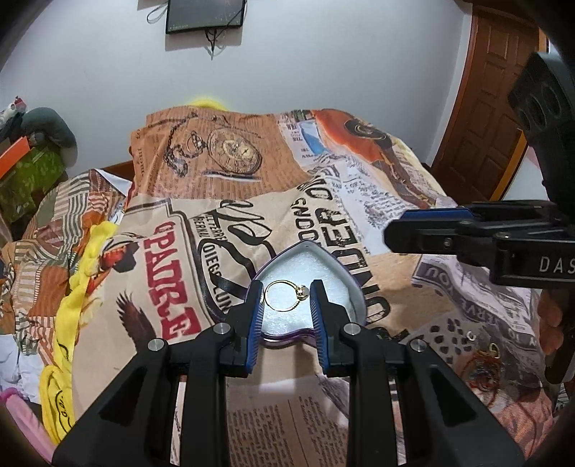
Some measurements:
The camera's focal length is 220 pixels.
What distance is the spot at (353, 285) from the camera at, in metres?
0.189 m
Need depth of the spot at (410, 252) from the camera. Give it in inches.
4.2 in
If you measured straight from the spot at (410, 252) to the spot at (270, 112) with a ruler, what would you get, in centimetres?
134.4 cm
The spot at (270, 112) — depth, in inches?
47.8 in
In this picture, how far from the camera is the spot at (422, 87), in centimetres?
127.9 cm
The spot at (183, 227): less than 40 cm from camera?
yes
